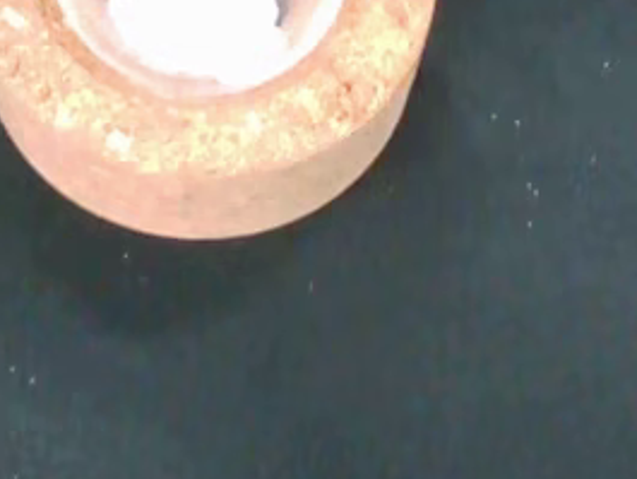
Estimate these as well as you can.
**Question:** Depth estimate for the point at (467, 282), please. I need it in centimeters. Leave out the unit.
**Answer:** 25.9

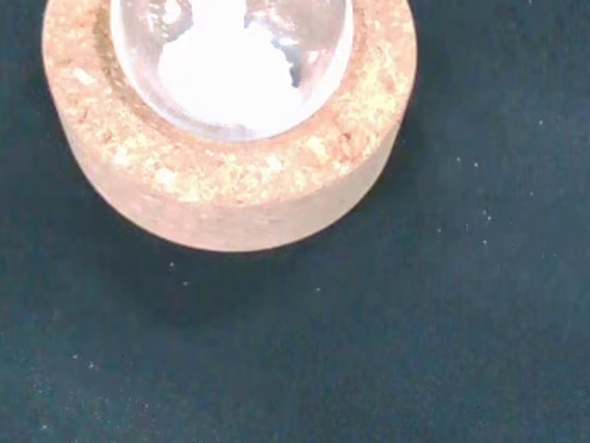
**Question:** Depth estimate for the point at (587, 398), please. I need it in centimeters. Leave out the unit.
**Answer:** 22.9

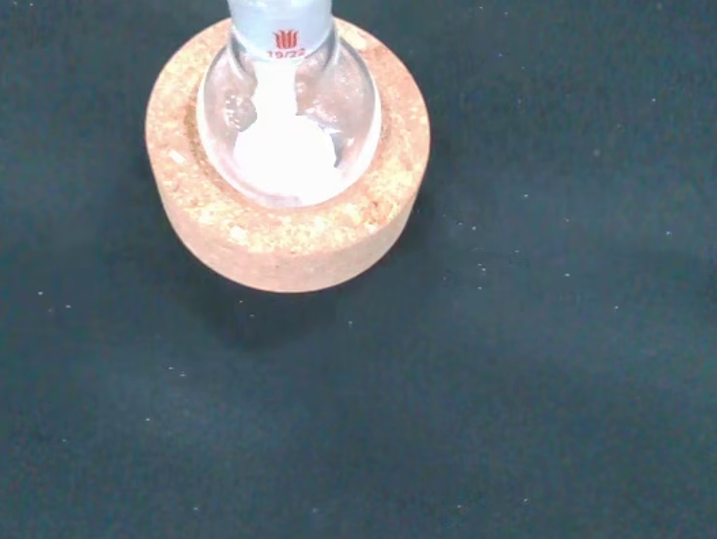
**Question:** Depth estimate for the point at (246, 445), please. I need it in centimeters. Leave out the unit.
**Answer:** 22.8

